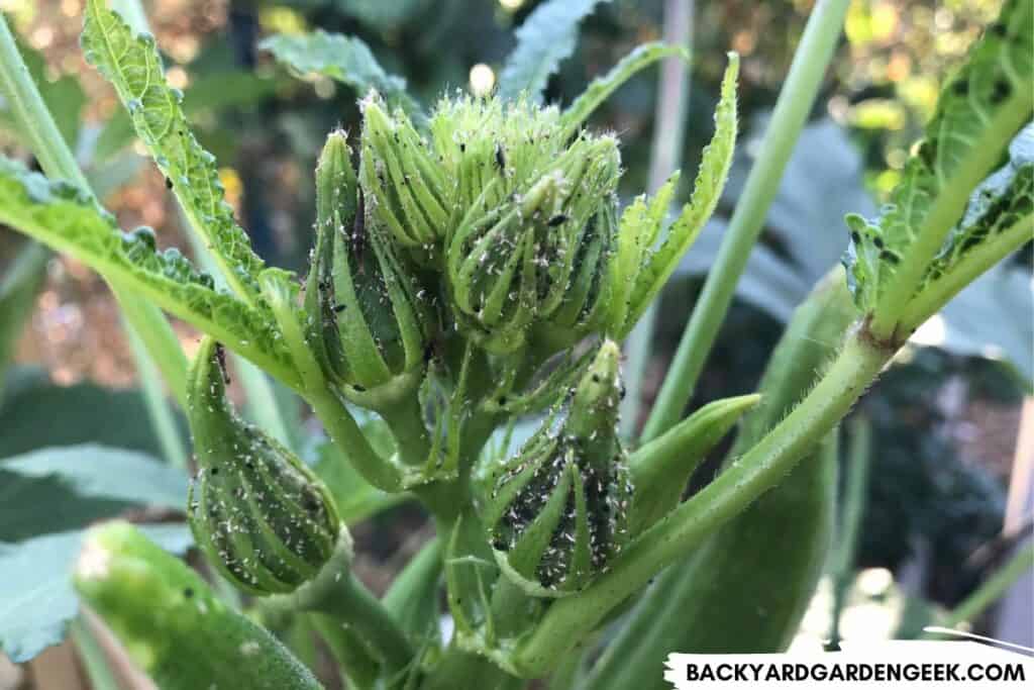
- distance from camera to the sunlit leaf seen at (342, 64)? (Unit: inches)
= 7.2
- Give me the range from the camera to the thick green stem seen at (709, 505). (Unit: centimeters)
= 13.4
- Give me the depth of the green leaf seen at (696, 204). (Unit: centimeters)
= 13.6
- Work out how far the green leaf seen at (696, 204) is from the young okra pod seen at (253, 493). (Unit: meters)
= 0.051
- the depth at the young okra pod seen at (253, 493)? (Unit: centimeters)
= 13.4
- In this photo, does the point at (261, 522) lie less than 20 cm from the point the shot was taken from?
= Yes.
